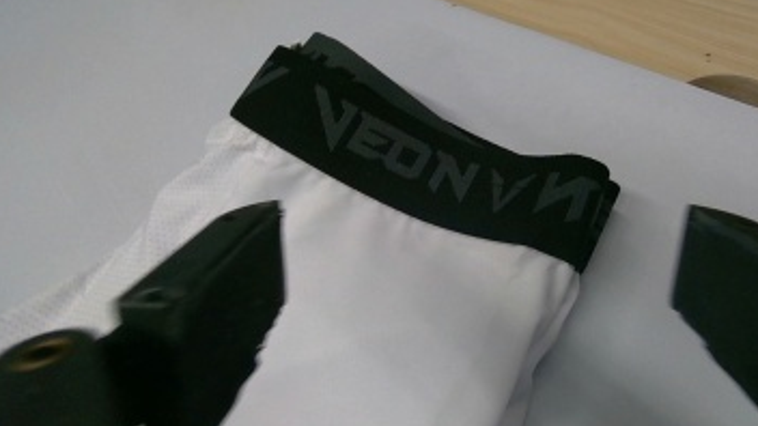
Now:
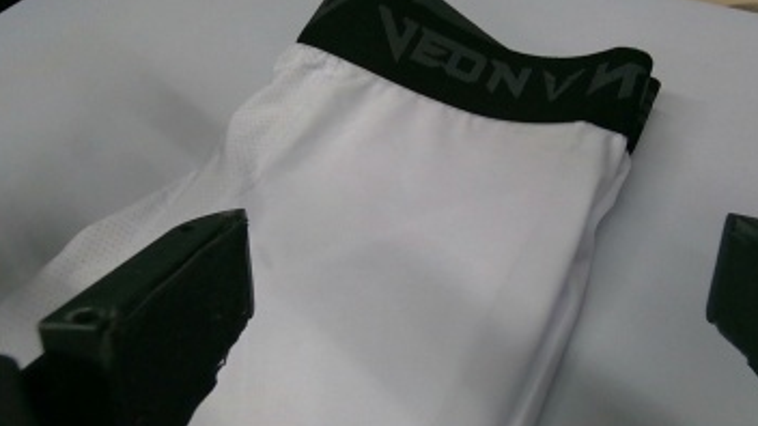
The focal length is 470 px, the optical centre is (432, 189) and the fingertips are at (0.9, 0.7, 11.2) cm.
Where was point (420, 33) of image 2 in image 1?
[359, 118]
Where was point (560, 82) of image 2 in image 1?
[508, 189]
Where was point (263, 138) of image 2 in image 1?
[187, 226]
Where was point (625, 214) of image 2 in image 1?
[569, 349]
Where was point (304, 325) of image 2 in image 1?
out of view
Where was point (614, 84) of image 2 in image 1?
[563, 203]
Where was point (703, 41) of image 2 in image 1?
[672, 131]
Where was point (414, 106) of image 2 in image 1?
[349, 202]
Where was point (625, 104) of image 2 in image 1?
[573, 228]
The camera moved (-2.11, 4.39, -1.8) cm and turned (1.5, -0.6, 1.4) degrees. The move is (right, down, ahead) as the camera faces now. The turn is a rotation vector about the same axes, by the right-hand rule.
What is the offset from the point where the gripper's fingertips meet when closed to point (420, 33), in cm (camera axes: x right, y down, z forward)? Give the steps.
Match in image 1: (359, 118)
Lens distortion: small
With the camera's turn undone = (359, 118) rotated by (-1.5, 0.6, -1.4) degrees = (363, 132)
Shift in y = 132 - 33 = 99 px
Pixels from centre = 132 - 189 = -57 px
Depth = (focal length × move down - pixels from centre × move ahead) / shift = (470 × 4.39 - (-57) × (-1.8)) / 99 = (2063.3 - 102.6) / 99 = 1960.7 / 99 = 19.8 cm
Right of the camera = (x - centre x) × depth / focal length = (420 - 432) × 19.8 / 470 = -0.5 cm
Down from the camera = (y - centre y) × depth / focal length = (33 - 189) × 19.8 / 470 = -6.6 cm
From the fingertips = (right, down, depth) - fingertips = (-0.5, -6.6, 19.8) - (0.9, 0.7, 11.2) = (-1.4, -7.3, 8.6) cm
Between the fingers? no
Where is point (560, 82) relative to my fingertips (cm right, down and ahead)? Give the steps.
Match in image 1: (508, 189)
Lens distortion: small
With the camera's turn undone = (508, 189) rotated by (-1.5, 0.6, -1.4) degrees = (513, 199)
Shift in y = 199 - 82 = 117 px
Pixels from centre = 199 - 189 = 10 px
Depth = (focal length × move down - pixels from centre × move ahead) / shift = (470 × 4.39 - 10 × (-1.8)) / 117 = (2063.3 - (-18)) / 117 = 2081.3 / 117 = 17.8 cm
Right of the camera = (x - centre x) × depth / focal length = (560 - 432) × 17.8 / 470 = 4.8 cm
Down from the camera = (y - centre y) × depth / focal length = (82 - 189) × 17.8 / 470 = -4.1 cm
From the fingertips = (right, down, depth) - fingertips = (4.8, -4.1, 17.8) - (0.9, 0.7, 11.2) = (3.9, -4.8, 6.6) cm
Between the fingers? no
